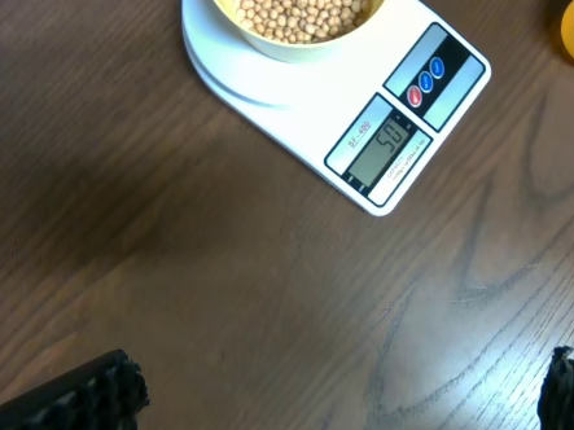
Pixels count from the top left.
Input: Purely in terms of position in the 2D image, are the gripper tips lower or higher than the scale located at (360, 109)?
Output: Lower.
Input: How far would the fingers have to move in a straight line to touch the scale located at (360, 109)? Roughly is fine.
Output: Around 246 mm.
